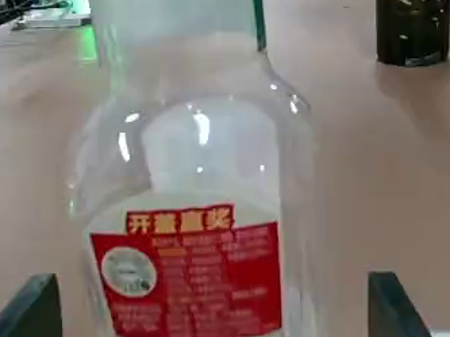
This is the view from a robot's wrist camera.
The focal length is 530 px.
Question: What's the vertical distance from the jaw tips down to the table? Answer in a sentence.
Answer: I'd estimate 7.6 cm.

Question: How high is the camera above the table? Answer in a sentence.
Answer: It's 17.4 cm up.

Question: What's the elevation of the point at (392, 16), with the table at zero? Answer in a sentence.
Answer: It's 5.7 cm up.

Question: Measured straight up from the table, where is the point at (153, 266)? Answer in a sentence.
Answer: It's 10.7 cm up.

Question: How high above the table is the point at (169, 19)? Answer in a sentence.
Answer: It's 15.7 cm up.

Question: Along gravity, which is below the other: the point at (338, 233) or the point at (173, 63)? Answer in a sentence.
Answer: It's the point at (338, 233).

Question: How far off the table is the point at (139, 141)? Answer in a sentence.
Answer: It's 13.2 cm up.

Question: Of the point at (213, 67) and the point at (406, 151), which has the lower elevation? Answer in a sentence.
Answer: It's the point at (406, 151).

